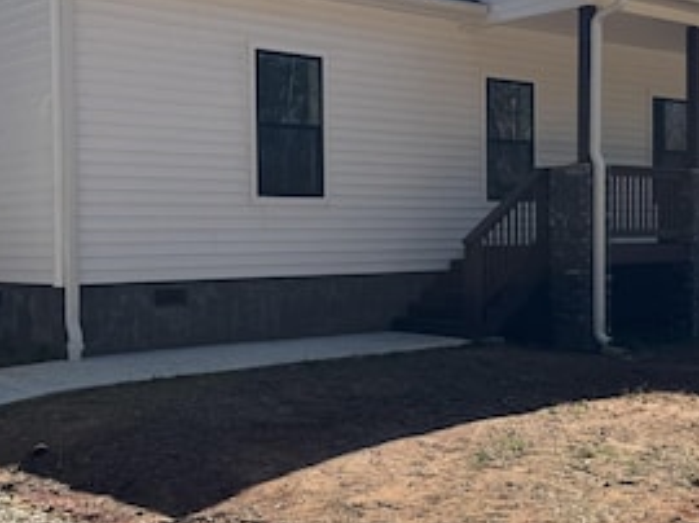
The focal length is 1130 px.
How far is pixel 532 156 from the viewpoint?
585 inches

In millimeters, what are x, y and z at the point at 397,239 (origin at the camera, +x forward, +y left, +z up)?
(13230, -553, 262)

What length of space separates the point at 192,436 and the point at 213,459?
0.50m

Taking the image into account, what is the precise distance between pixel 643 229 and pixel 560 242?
1315mm

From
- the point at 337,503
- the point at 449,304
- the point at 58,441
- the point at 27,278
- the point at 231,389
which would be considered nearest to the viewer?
the point at 337,503

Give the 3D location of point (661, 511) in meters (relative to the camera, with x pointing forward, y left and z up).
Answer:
(6.28, -1.70, -1.36)

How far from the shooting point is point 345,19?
12.5 m

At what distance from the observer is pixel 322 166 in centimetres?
1238

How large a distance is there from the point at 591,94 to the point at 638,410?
14.6 feet

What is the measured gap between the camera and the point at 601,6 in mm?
12395

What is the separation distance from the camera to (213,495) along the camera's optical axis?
21.5 ft

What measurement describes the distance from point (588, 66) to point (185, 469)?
7.44 meters

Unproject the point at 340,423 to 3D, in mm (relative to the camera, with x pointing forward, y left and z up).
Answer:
(8256, 71, -1178)

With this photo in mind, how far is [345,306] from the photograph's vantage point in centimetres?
1270

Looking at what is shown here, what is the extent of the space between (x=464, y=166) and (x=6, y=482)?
8245mm

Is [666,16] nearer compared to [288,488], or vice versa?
[288,488]

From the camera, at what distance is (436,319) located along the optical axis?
12866 millimetres

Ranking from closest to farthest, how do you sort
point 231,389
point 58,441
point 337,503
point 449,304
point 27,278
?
point 337,503
point 58,441
point 231,389
point 27,278
point 449,304

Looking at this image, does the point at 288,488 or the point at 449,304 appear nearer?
the point at 288,488

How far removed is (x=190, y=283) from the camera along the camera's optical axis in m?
11.3

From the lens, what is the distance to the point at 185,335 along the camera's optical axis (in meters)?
11.3

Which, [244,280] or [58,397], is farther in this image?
[244,280]

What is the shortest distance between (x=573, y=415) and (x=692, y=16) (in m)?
6.61
